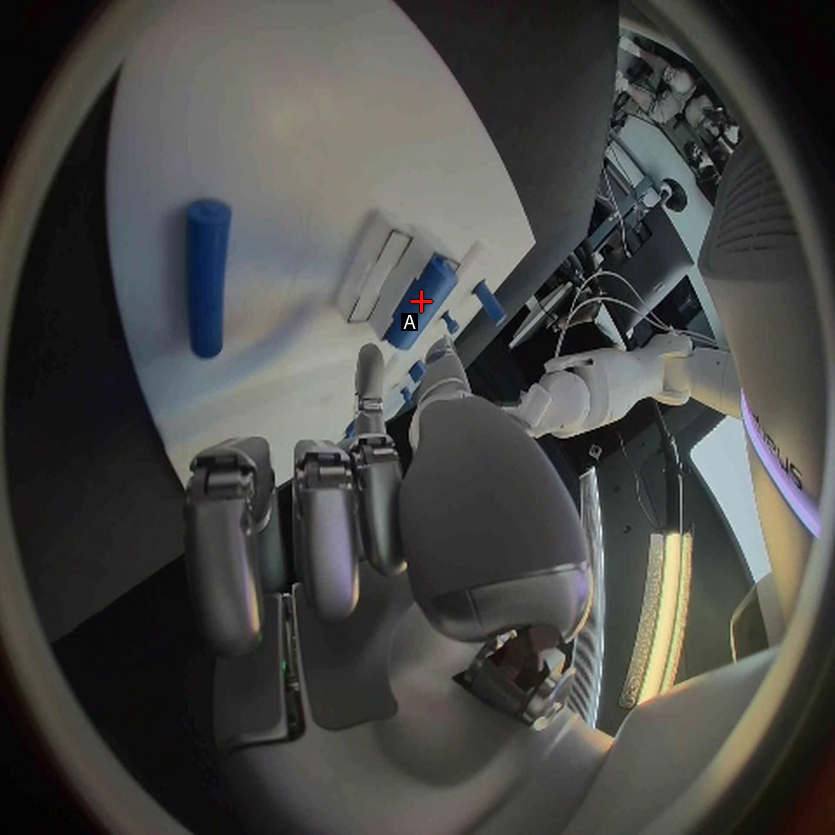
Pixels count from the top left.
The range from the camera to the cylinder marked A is 14.3 cm.
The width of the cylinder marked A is 2.3 cm.
